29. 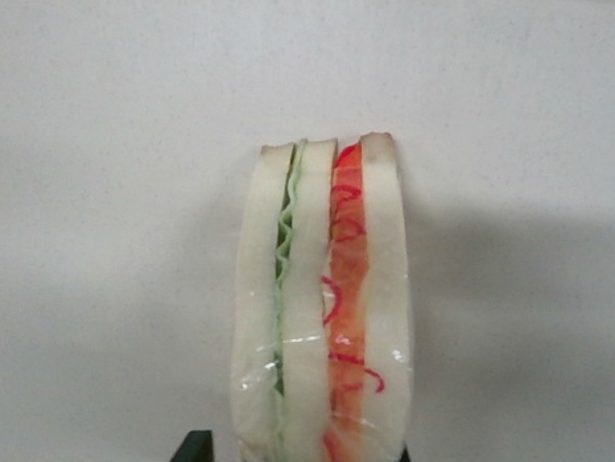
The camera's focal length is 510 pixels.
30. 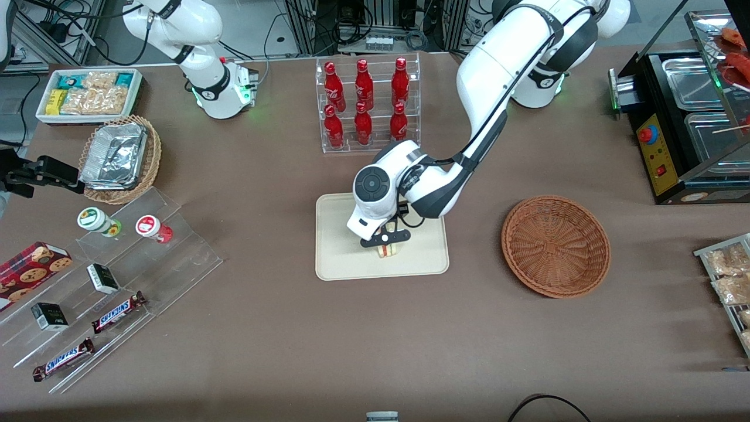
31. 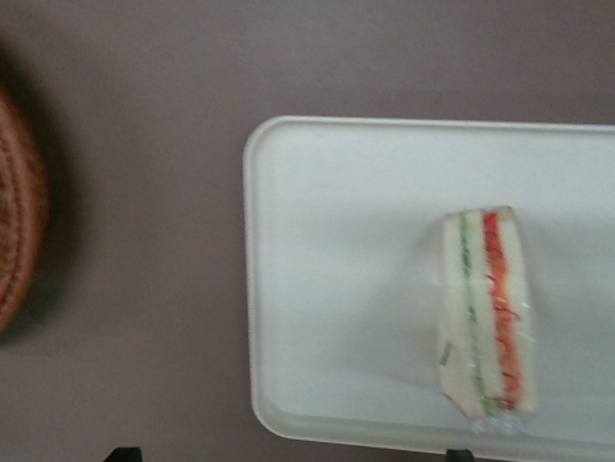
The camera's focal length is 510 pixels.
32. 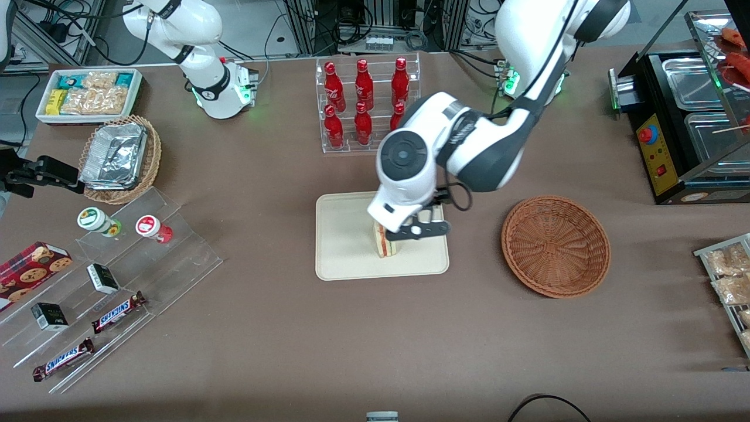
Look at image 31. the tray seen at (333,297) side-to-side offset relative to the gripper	right: 1.1cm
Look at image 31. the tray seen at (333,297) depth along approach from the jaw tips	24.9cm
